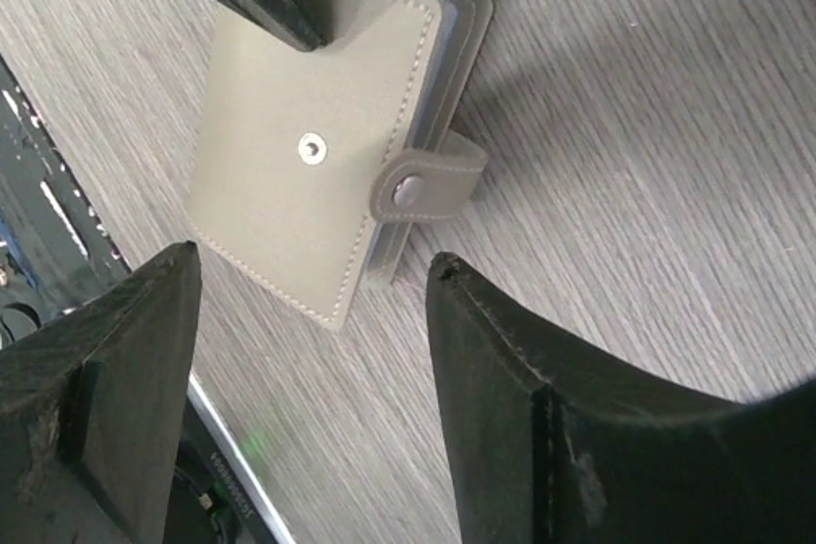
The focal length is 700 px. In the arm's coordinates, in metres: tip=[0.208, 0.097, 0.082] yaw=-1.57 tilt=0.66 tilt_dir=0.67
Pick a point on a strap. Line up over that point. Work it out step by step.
Strap: at (425, 181)
Where the gripper would land: (374, 205)
Gap right in the picture: about 0.010 m
Gap up in the picture: about 0.004 m
Picture right, in the arm's axes = (cos(yaw), sin(yaw)) = (cos(-1.57), sin(-1.57)) = (0.001, -1.000)
Picture up, in the arm's axes = (-sin(yaw), cos(yaw)) = (1.000, 0.001)
Move = gap right * picture right + gap up * picture up = 0.010 * (0.001, -1.000) + 0.004 * (1.000, 0.001) = (0.004, -0.010) m
Goal = tip + move = (0.208, 0.097) + (0.004, -0.010) = (0.212, 0.087) m
Length of the move = sqrt(0.004^2 + (-0.010)^2) = 0.011 m
Lined up before the move (within 0.02 m)? 0.011 < 0.02, so yes
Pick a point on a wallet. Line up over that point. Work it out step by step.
Wallet: at (334, 163)
Where the gripper would land: (374, 205)
Gap right in the picture: about -0.015 m
Gap up in the picture: about 0.006 m
Picture right, in the arm's axes = (cos(yaw), sin(yaw)) = (cos(-1.57), sin(-1.57)) = (0.001, -1.000)
Picture up, in the arm's axes = (-sin(yaw), cos(yaw)) = (1.000, 0.001)
Move = gap right * picture right + gap up * picture up = -0.015 * (0.001, -1.000) + 0.006 * (1.000, 0.001) = (0.006, 0.015) m
Goal = tip + move = (0.208, 0.097) + (0.006, 0.015) = (0.214, 0.112) m
Length of the move = sqrt(0.006^2 + 0.015^2) = 0.016 m
Lined up before the move (within 0.02 m)? 0.016 < 0.02, so yes
